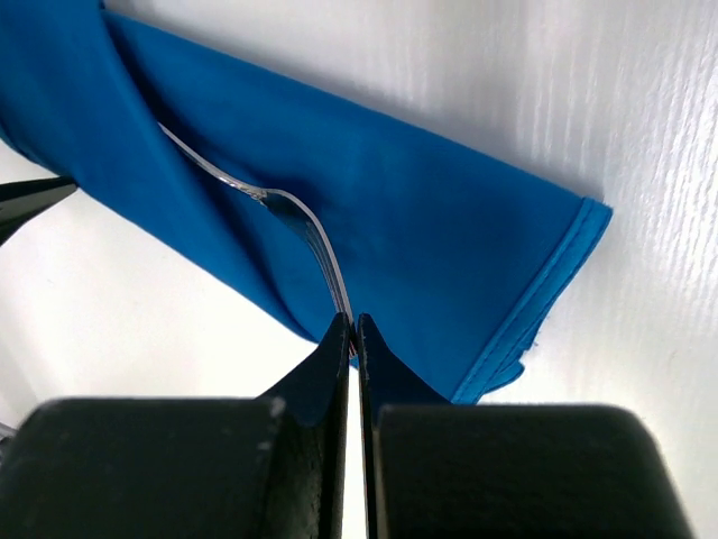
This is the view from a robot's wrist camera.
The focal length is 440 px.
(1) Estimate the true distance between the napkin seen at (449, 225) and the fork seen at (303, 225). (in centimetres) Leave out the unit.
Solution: 5.5
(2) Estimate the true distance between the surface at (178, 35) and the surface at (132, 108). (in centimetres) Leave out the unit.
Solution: 3.5
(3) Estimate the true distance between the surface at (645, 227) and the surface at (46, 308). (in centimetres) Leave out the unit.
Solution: 36.1
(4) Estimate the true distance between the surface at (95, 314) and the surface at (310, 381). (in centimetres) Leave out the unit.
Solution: 25.9
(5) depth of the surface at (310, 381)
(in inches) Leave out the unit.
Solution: 3.4
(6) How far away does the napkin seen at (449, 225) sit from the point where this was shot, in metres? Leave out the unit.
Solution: 0.147
